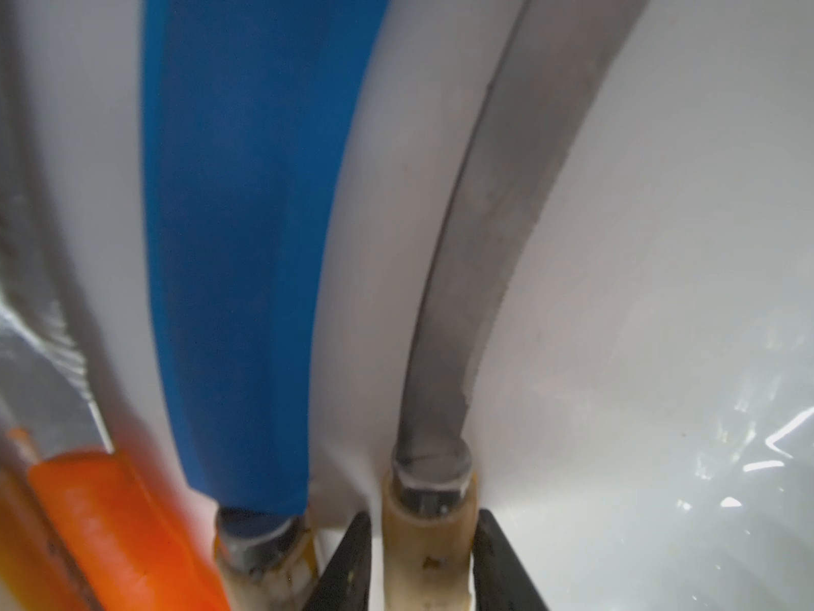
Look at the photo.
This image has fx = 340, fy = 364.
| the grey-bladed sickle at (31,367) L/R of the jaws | left |
